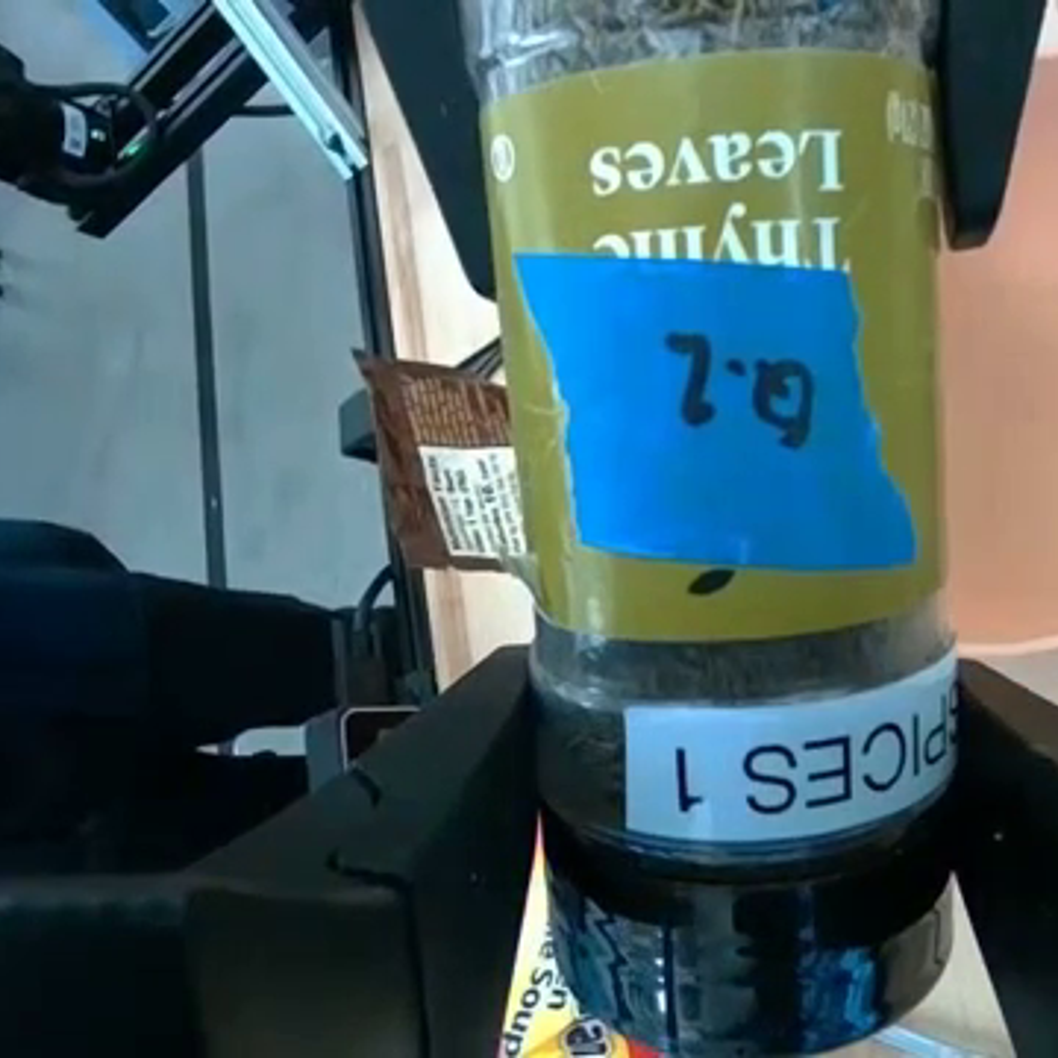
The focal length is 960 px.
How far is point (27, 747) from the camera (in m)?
0.755
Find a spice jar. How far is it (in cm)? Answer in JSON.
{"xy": [715, 171], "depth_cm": 7.1}
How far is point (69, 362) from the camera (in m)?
2.555
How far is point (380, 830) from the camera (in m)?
0.065
